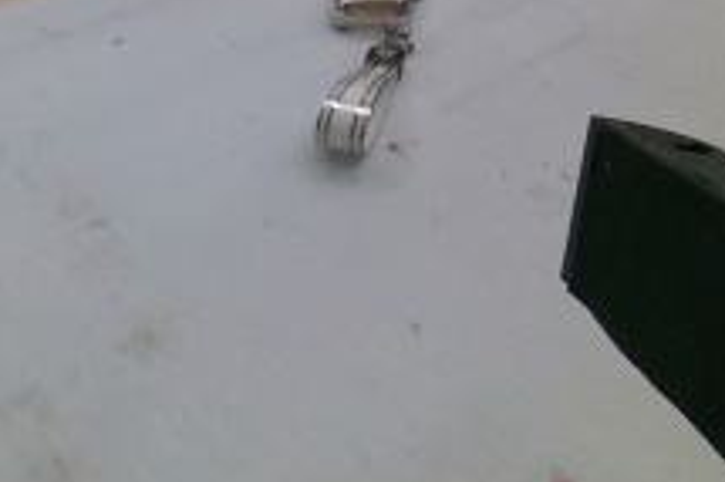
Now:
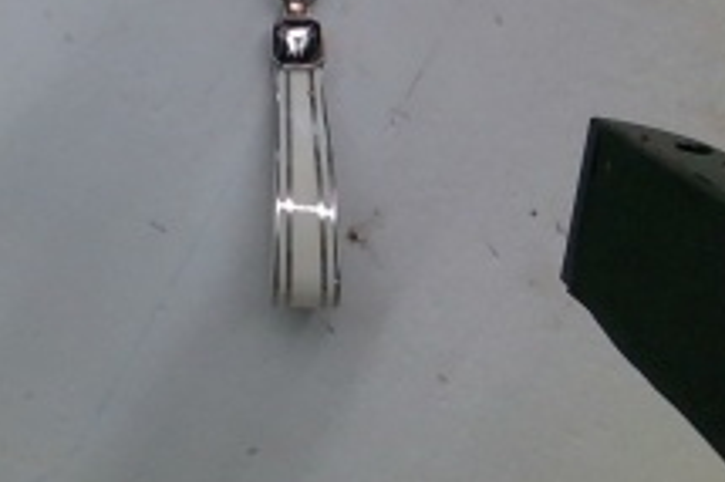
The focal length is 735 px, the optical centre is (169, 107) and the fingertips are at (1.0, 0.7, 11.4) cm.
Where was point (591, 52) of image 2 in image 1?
[618, 106]
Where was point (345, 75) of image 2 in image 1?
[416, 84]
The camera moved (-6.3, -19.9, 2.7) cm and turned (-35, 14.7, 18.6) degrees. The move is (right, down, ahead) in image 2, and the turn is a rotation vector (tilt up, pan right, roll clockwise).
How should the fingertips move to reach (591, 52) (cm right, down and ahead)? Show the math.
In image 1: (618, 106)
Lens distortion: small
Corrected for the turn = (618, 106) rotated by (35, -14.7, -18.6) degrees = (364, -519)
Parallax in y = -519 − 52 = -571 px
Pixels from centre = -519 − 107 = -626 px
Depth = (focal length × move down − pixels from centre × move ahead) / parallax = (735 × (-19.9) − (-626) × 2.7) / (-571) = (-14626.5 − (-1690.2)) / (-571) = -12936.3 / (-571) = 22.7 cm
Right of the camera = (x − centre x) × depth / focal length = (591 − 169) × 22.7 / 735 = 13.0 cm
Down from the camera = (y − centre y) × depth / focal length = (52 − 107) × 22.7 / 735 = -1.7 cm
From the fingertips = (right, down, depth) − fingertips = (13.0, -1.7, 22.7) − (1.0, 0.7, 11.4) = (12.0, -2.4, 11.3) cm
Between the fingers? no
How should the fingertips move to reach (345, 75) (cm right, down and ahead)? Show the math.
In image 1: (416, 84)
Lens distortion: small
Corrected for the turn = (416, 84) rotated by (35, -14.7, -18.6) degrees = (145, -491)
Parallax in y = -491 − 75 = -566 px
Pixels from centre = -491 − 107 = -598 px
Depth = (focal length × move down − pixels from centre × move ahead) / parallax = (735 × (-19.9) − (-598) × 2.7) / (-566) = (-14626.5 − (-1614.6)) / (-566) = -13011.9 / (-566) = 23.0 cm
Right of the camera = (x − centre x) × depth / focal length = (345 − 169) × 23.0 / 735 = 5.5 cm
Down from the camera = (y − centre y) × depth / focal length = (75 − 107) × 23.0 / 735 = -1.0 cm
From the fingertips = (right, down, depth) − fingertips = (5.5, -1.0, 23.0) − (1.0, 0.7, 11.4) = (4.5, -1.7, 11.6) cm
Between the fingers? no
